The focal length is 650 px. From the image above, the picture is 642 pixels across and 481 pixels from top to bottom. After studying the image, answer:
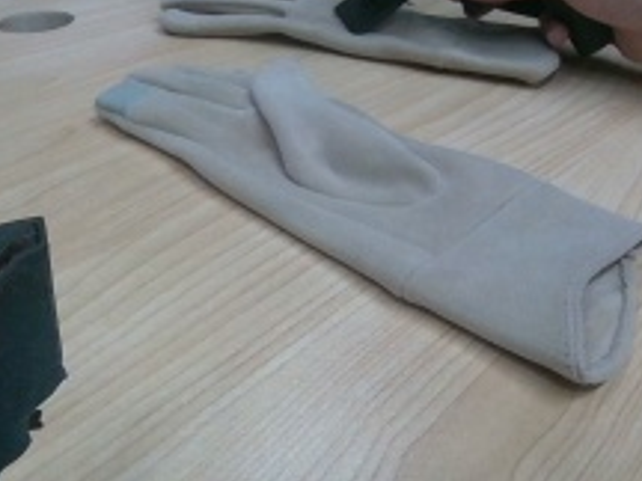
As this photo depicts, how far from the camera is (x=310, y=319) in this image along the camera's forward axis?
0.194 m

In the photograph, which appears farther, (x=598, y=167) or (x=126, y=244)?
(x=598, y=167)

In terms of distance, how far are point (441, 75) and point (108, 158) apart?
0.187 m

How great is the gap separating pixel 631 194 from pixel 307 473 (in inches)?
7.08

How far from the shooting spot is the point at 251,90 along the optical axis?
0.923ft

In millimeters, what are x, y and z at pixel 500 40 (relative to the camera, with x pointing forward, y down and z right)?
(368, -115, 103)

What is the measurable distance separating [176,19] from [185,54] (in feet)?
0.134

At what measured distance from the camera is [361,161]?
0.250 meters

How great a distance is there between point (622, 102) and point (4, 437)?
0.331 metres

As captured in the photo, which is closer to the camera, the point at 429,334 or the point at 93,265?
the point at 429,334

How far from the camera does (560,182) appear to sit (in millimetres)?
264

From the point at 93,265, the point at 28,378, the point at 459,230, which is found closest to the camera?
the point at 28,378

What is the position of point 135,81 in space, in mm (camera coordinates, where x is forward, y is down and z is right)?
(297, -74, -86)

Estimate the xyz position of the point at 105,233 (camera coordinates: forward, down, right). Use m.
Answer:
(0.227, -0.003, -0.076)

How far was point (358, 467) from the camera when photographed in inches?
6.01

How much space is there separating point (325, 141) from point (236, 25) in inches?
6.87

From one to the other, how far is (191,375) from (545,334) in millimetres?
102

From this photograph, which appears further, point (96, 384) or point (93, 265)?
point (93, 265)

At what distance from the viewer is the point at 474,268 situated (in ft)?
0.708

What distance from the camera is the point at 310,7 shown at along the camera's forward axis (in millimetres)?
396

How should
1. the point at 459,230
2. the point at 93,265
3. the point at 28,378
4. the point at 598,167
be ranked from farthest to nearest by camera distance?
the point at 598,167 > the point at 459,230 > the point at 93,265 > the point at 28,378

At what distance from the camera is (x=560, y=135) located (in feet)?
0.983

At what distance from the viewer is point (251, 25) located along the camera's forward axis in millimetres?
390
